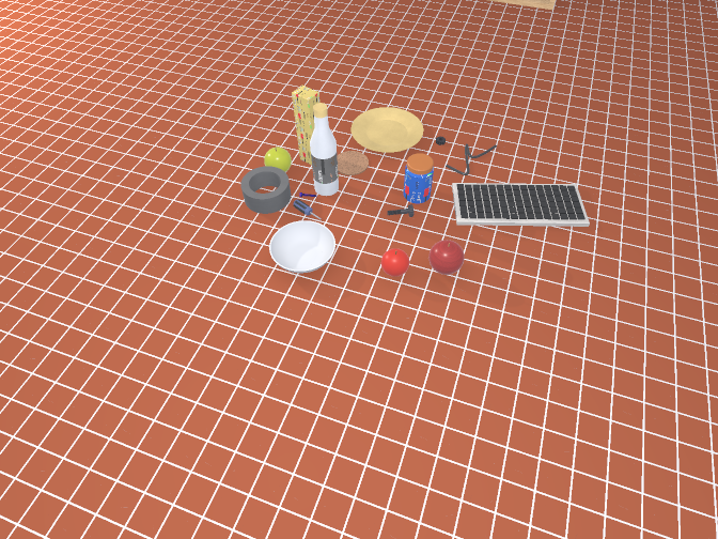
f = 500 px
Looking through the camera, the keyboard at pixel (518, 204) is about 1.178 metres away.
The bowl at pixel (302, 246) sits 1.125 metres from the camera.
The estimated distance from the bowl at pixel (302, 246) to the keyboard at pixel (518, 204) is 0.514 metres.
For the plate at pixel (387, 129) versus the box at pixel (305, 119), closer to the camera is the box.
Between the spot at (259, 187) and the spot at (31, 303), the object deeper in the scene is the spot at (259, 187).
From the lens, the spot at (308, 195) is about 1.219 metres away.
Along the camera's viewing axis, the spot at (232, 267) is 1.095 metres out.
